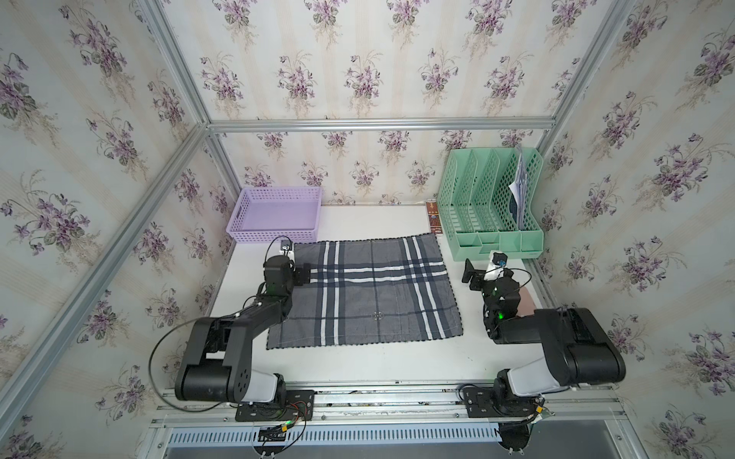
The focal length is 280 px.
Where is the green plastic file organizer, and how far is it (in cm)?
(490, 202), 109.0 cm
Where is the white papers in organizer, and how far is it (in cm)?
(517, 189), 93.6 cm
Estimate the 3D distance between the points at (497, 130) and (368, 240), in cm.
62.9
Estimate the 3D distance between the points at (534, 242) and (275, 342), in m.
0.99
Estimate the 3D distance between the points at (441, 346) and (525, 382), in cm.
28.6
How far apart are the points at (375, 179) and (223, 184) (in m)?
0.61
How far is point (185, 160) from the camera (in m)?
0.82
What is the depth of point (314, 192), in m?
1.21
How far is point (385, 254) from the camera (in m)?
1.06
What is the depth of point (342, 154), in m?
1.09
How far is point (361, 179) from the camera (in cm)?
118.5
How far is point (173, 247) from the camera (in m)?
0.83
